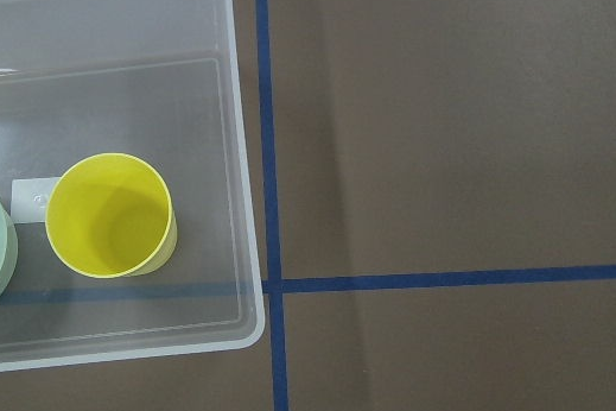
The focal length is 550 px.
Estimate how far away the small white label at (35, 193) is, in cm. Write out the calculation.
Real size ≈ 3.3 cm
Endpoints: (35, 178), (35, 221)
Size in the image = 221 - 178 = 43 px
Distance = focal length · real size / size in the image = 550 · 3.3 / 43 = 42.2 cm
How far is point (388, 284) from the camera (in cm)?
39.7
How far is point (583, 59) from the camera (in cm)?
43.0
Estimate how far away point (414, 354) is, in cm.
38.5
